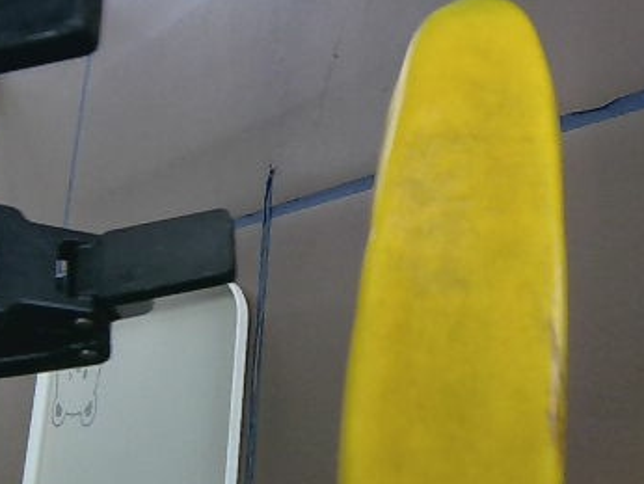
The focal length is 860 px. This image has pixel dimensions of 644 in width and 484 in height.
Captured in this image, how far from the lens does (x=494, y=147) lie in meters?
0.133

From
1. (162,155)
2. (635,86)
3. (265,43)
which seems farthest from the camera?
(162,155)

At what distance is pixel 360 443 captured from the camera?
0.412 ft

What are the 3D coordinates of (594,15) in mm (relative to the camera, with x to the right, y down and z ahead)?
(151, -126, 465)

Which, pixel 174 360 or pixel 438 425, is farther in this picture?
pixel 174 360

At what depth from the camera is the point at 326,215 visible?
0.624 metres

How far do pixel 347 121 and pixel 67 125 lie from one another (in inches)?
21.87

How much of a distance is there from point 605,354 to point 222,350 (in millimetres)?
348

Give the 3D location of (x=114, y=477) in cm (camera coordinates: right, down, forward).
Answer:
(-18.5, 20.9, 79.4)

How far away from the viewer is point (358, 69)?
24.62 inches

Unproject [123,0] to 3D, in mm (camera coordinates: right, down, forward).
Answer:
(-232, -282, 1004)

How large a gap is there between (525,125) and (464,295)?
0.030m

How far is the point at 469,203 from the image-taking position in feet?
0.427

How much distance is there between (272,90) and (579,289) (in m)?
0.355

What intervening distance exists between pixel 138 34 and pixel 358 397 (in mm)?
889

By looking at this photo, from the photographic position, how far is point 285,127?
68.7 centimetres

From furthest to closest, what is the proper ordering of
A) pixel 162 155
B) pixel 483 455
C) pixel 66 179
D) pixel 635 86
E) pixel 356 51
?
pixel 66 179
pixel 162 155
pixel 356 51
pixel 635 86
pixel 483 455

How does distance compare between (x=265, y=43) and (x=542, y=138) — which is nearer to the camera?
(x=542, y=138)

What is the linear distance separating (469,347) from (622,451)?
1.059 feet

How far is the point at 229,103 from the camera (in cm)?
76.4

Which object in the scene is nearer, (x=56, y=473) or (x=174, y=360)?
(x=174, y=360)

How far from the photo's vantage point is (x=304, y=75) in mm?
679

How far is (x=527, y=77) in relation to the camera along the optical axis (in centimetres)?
14.0
